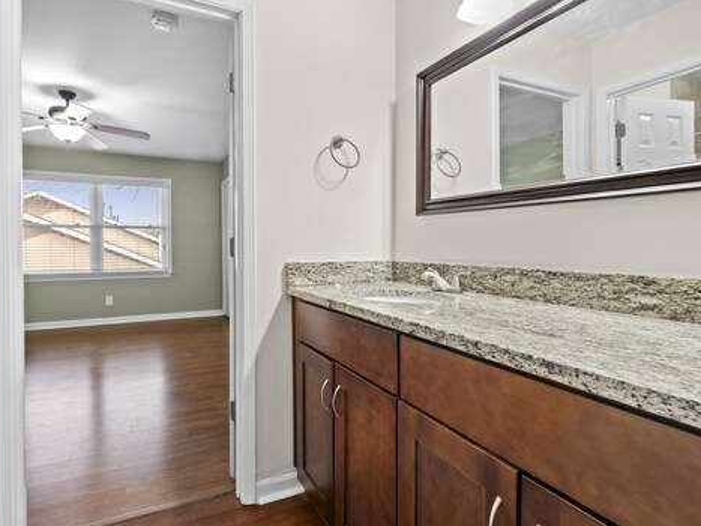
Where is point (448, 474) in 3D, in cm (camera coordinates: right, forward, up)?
(21, 91, -47)

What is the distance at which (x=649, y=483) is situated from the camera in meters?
0.56

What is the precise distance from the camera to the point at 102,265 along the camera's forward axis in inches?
199

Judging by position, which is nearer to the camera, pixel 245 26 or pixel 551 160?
pixel 551 160

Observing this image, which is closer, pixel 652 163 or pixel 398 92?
pixel 652 163

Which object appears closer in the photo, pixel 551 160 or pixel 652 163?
pixel 652 163

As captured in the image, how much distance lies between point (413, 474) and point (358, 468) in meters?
0.29

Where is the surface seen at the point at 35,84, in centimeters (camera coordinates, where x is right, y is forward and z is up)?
(-262, 289, 148)

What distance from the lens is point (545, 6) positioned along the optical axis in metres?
1.30

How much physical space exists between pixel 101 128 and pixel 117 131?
0.63ft

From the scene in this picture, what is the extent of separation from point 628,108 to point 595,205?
0.89 feet

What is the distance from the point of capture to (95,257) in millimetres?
4994

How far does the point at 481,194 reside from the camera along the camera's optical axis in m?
1.57

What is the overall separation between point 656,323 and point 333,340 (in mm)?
884

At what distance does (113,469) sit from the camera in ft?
5.95

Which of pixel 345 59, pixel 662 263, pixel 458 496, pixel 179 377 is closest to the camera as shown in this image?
pixel 458 496

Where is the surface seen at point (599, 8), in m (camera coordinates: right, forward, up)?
(0.72, 1.16, 0.75)

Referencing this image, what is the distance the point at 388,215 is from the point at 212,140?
3472 mm

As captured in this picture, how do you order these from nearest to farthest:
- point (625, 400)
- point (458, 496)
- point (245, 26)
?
point (625, 400) < point (458, 496) < point (245, 26)

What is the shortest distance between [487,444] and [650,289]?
2.13 feet

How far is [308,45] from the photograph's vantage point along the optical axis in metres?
1.74

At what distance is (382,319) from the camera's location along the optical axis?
42.1 inches

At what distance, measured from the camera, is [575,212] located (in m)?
1.25
